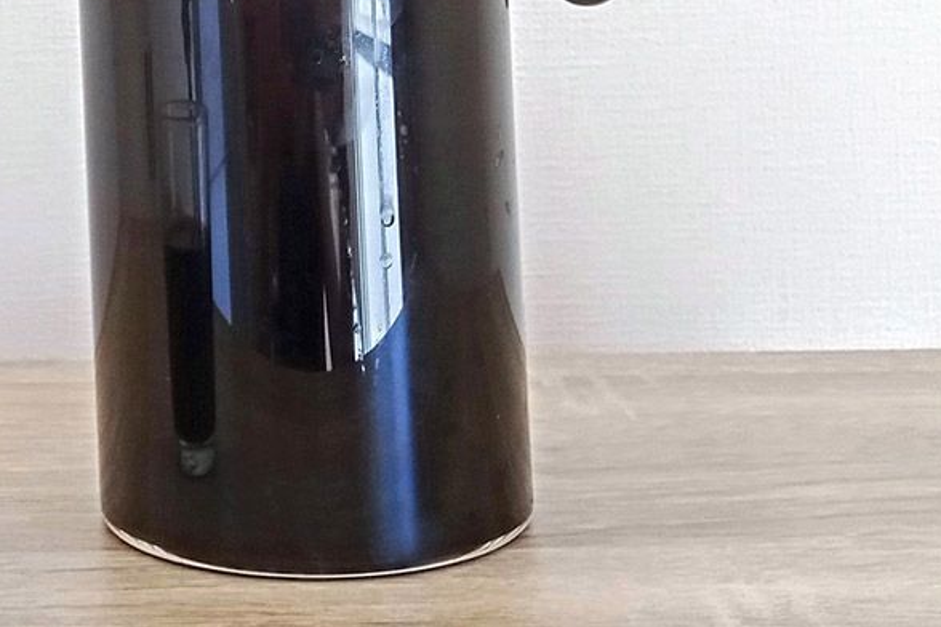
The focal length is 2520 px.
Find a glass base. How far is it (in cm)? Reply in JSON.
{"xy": [260, 571], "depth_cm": 59.7}
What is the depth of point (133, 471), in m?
0.621
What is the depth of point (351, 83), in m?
0.588
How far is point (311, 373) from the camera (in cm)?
59.0
